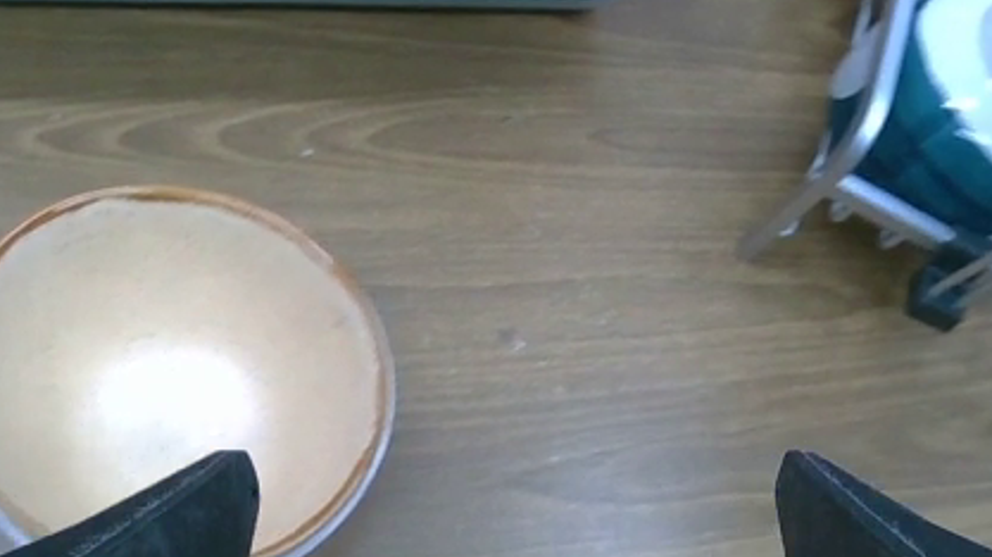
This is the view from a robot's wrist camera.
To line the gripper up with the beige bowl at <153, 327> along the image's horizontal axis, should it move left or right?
Left

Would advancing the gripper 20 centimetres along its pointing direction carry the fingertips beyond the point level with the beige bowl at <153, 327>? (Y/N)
Y

